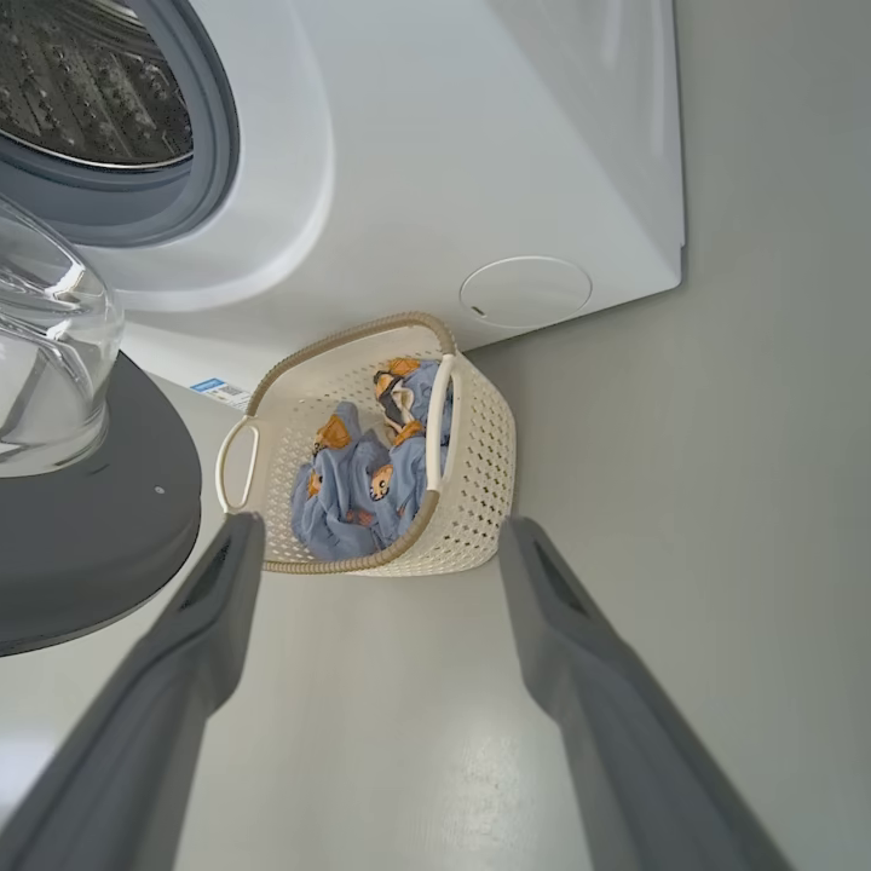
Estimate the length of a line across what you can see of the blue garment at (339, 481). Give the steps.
True span ≈ 15.4 cm
Edges: (335, 561), (344, 402)
Span in the image = √((344 - 335)² + (561 - 402)²) = 159 px
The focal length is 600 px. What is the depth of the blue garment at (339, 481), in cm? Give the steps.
Distance from the camera = focal length · true span / span in the image = 600 · 15.4 / 159 = 58.1 cm
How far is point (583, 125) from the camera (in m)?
0.356
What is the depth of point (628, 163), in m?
0.409
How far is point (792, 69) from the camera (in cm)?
48.5
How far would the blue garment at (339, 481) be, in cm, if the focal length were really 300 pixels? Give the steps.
Distance from the camera = focal length · true span / span in the image = 300 · 15.4 / 159 = 29.1 cm
